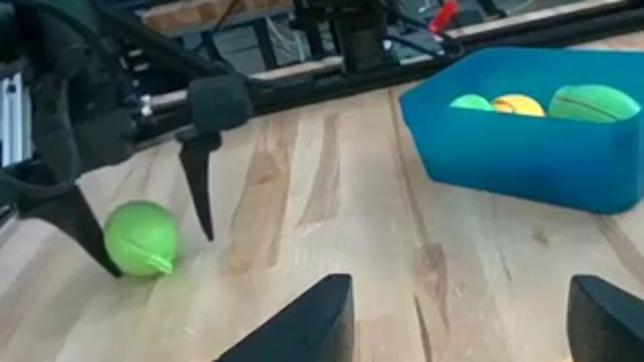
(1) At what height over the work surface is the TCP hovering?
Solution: About 6 inches
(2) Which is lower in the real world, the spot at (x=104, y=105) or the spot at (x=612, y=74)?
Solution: The spot at (x=612, y=74)
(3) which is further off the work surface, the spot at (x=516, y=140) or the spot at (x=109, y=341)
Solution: The spot at (x=516, y=140)
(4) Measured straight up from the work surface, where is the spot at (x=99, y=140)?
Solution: About 5 inches
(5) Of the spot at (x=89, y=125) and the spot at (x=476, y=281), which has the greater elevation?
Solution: The spot at (x=89, y=125)
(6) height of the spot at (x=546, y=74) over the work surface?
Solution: About 2 inches
